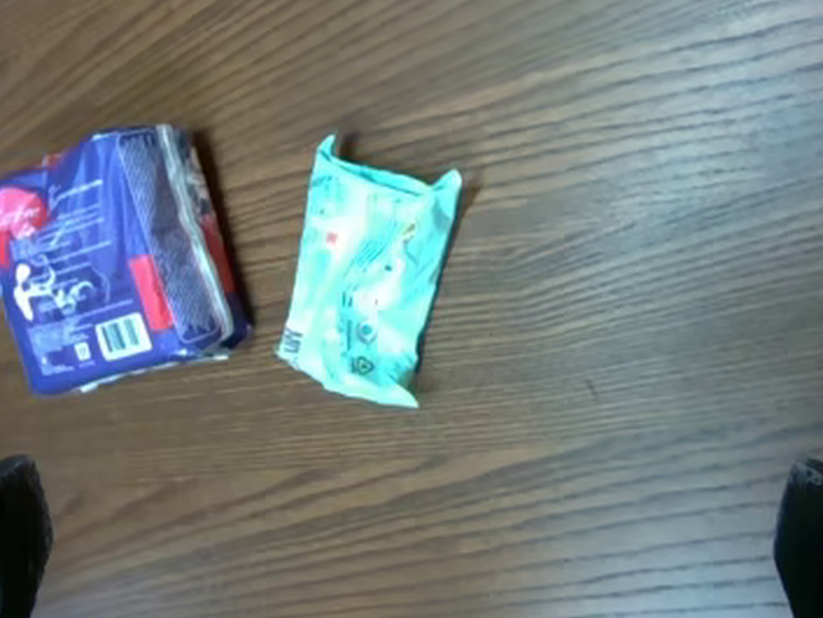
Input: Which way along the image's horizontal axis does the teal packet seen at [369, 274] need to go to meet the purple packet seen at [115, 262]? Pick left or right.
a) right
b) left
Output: b
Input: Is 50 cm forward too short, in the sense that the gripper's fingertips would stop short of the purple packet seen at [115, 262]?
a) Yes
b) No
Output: b
